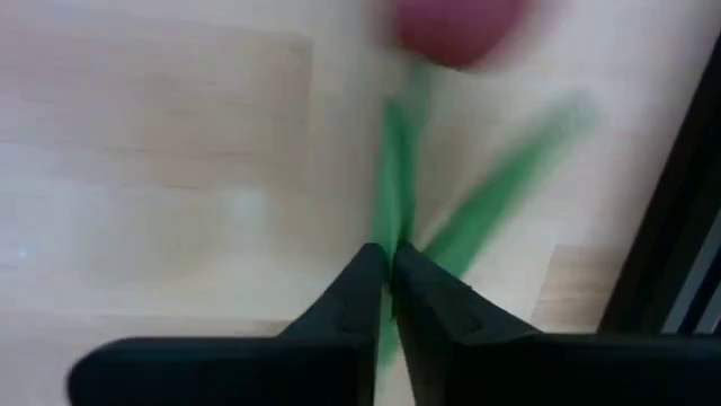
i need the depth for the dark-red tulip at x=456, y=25 10.7 centimetres.
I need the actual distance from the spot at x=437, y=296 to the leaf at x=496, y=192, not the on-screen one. 6.7 centimetres.
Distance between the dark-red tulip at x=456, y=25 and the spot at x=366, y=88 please 3.2 centimetres.
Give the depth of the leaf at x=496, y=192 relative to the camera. 12.7 centimetres.
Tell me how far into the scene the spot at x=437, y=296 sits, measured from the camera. 7.3 centimetres.
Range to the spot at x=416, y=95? 11.3 centimetres.
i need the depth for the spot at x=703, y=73 11.7 centimetres.
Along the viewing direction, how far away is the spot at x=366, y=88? 11.0 centimetres.
